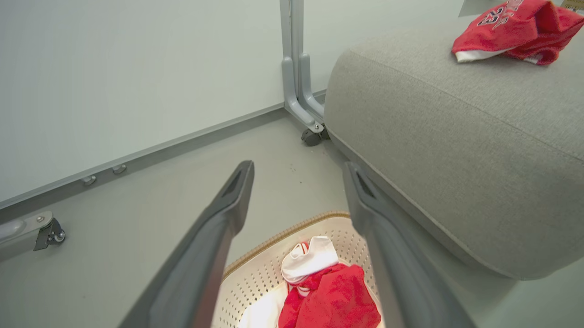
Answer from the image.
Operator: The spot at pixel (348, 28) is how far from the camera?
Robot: The depth of the spot at pixel (348, 28) is 78 centimeters.
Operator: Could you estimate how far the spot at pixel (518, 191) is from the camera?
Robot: Along the camera's viewing axis, the spot at pixel (518, 191) is 29 centimeters out.
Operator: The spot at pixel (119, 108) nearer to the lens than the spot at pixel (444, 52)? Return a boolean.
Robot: False
